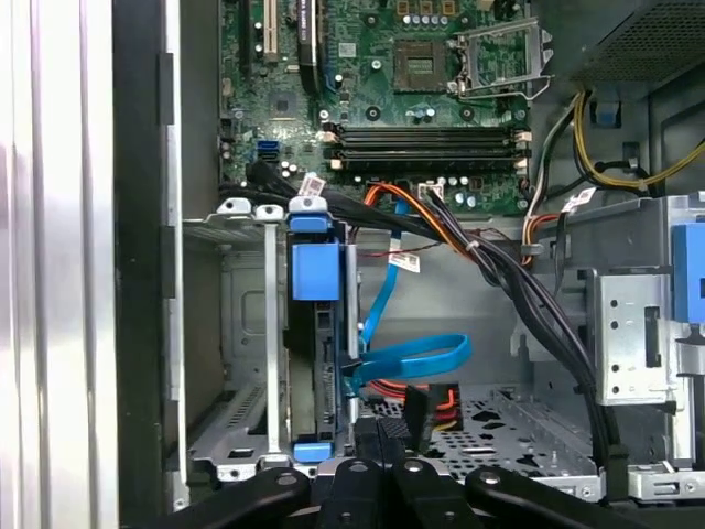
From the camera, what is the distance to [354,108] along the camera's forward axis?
345mm

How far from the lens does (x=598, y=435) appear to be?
21.9 cm

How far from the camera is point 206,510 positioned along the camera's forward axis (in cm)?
9.6

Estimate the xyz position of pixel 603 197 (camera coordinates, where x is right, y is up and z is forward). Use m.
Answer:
(0.193, 0.055, 0.330)

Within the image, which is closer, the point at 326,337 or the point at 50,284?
the point at 326,337

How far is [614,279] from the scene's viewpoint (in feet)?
0.660

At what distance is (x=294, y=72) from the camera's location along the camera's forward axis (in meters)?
0.344

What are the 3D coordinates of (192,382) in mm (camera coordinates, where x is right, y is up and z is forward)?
(-93, -67, 257)

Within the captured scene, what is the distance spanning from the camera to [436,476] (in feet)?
0.362

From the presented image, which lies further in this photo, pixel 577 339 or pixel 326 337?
pixel 577 339

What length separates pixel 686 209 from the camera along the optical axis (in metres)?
0.203

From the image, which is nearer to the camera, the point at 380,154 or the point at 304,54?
the point at 304,54

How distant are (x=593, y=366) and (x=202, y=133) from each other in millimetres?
272

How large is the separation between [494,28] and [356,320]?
10.35 inches

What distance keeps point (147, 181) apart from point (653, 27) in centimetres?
29.0

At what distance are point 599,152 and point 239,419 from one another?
346mm

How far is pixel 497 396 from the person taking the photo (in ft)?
1.142

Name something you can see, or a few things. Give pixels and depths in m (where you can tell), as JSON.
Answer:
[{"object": "blue ribbon cable", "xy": [413, 355]}, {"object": "disk", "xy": [326, 364], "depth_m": 0.205}]
